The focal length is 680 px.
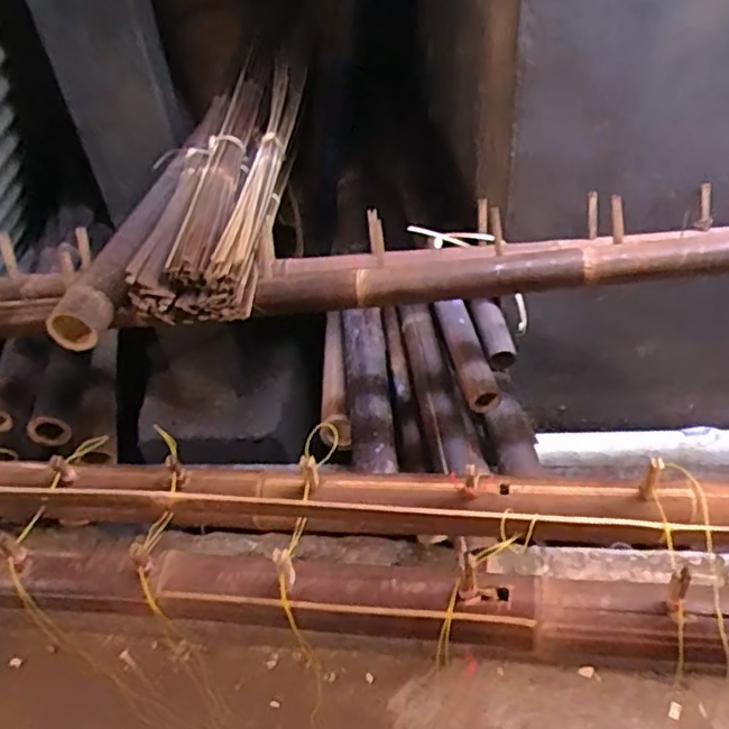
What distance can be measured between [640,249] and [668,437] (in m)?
0.74

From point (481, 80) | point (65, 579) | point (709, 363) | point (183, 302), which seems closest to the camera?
point (65, 579)

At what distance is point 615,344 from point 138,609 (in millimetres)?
1247

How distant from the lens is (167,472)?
0.78m

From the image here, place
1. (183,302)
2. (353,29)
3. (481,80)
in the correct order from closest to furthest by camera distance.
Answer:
1. (183,302)
2. (481,80)
3. (353,29)

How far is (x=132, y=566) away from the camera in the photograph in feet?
2.30

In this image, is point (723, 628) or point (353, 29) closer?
point (723, 628)

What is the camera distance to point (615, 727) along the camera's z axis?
4.516 feet

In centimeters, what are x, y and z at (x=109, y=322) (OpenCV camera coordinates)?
(-39.9, -6.6, 105.8)

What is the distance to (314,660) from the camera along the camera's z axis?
4.995 ft

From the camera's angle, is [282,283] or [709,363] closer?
[282,283]

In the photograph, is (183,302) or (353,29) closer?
(183,302)

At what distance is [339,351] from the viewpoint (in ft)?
5.28

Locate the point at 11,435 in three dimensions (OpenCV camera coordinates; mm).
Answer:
(-675, 136, 1294)

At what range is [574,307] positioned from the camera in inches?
61.32

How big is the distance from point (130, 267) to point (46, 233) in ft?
3.42

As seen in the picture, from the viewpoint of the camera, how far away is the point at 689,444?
61.99 inches

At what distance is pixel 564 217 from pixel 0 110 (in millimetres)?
1275

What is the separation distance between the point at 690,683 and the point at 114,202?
1713mm

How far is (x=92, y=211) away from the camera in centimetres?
193.5

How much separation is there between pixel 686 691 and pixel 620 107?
1.14m

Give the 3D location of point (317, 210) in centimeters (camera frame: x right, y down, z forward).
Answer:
(-14.2, -46.9, 206.0)

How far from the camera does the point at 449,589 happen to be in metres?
0.66
